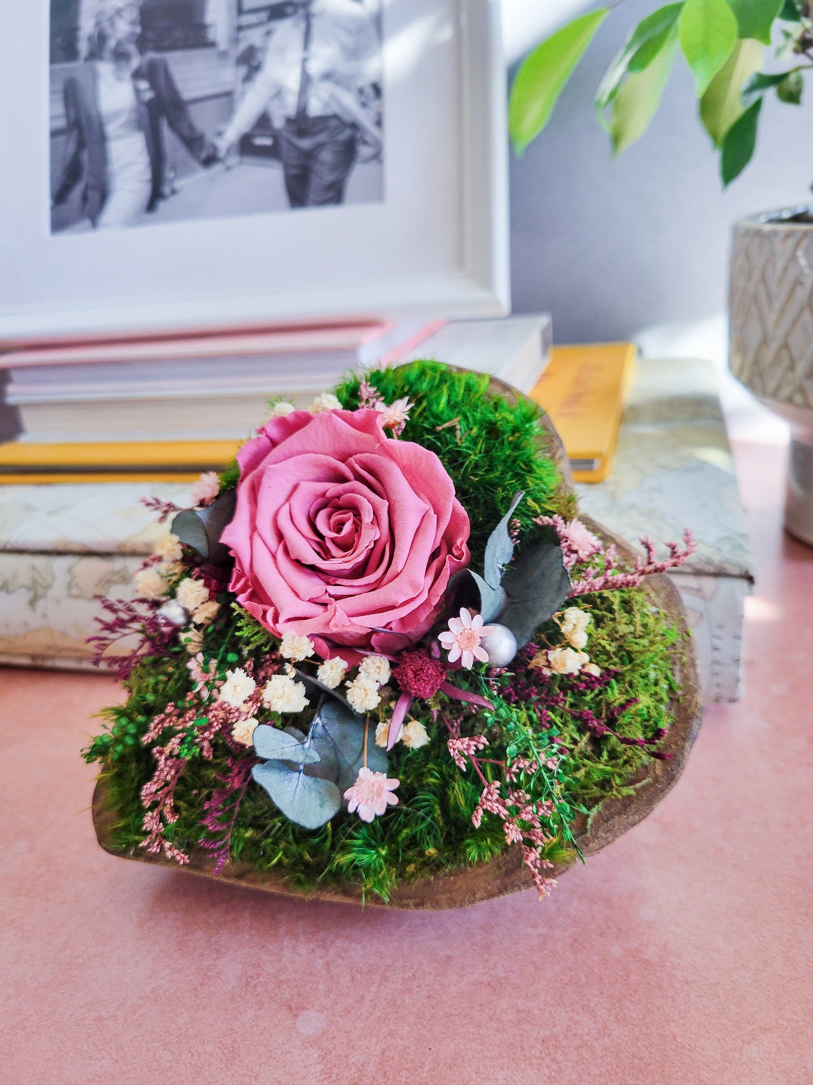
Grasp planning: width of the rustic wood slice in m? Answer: Approximately 0.137 m.
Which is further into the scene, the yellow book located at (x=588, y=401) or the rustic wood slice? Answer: The yellow book.
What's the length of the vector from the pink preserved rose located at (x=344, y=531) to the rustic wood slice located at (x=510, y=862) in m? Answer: Approximately 0.082 m.
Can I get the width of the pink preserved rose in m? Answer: Approximately 0.056 m.
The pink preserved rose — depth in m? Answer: Approximately 0.246 m.
